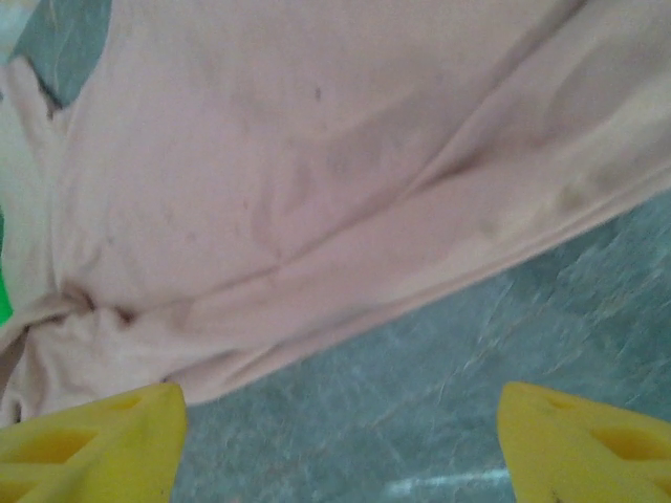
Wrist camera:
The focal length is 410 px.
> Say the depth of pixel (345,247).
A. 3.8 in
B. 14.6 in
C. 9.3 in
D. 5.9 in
C.
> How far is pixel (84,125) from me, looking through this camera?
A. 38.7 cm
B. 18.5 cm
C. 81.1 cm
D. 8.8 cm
A.
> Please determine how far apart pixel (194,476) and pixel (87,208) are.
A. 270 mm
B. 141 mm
A.
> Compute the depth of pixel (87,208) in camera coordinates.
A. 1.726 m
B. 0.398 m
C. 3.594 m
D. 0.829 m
B.
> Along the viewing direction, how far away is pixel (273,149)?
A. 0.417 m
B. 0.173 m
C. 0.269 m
C.
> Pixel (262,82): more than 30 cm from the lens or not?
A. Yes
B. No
B.
